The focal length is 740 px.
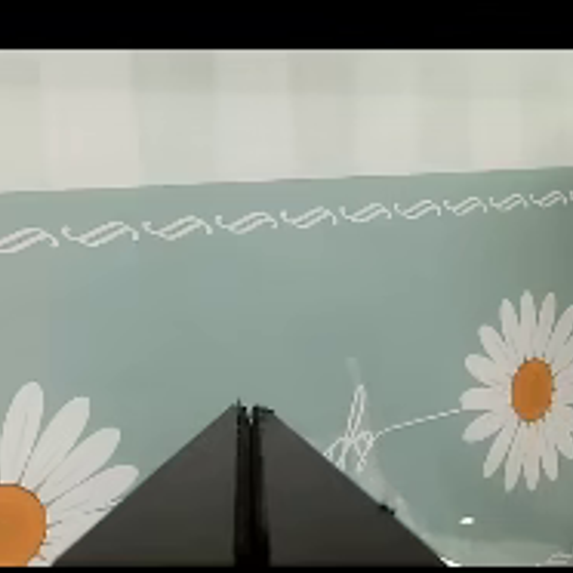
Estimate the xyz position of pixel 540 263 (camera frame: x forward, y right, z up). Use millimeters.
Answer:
(446, 151, 14)

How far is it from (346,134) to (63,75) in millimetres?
139

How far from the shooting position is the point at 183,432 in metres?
0.322

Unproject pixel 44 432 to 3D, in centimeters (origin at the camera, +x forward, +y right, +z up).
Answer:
(28.9, -9.6, -5.8)

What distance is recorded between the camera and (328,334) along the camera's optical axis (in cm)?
36.2

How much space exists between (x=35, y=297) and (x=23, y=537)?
9.5cm

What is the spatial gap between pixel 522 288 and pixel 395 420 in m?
0.117

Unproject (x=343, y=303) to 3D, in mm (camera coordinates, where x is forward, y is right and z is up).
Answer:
(367, 28, -8)

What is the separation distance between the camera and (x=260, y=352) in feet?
1.123

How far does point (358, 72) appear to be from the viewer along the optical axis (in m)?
0.366

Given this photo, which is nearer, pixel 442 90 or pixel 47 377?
pixel 47 377

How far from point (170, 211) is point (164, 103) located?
0.045 m

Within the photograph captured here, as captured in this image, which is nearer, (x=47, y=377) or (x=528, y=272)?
(x=47, y=377)

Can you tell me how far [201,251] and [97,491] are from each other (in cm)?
11.1

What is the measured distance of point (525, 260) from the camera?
43.8cm

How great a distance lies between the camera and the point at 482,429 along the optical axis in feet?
1.386

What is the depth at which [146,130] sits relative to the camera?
1.013 feet

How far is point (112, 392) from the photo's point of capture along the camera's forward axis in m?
0.305

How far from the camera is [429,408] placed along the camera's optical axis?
401 mm

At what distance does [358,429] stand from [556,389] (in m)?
0.153
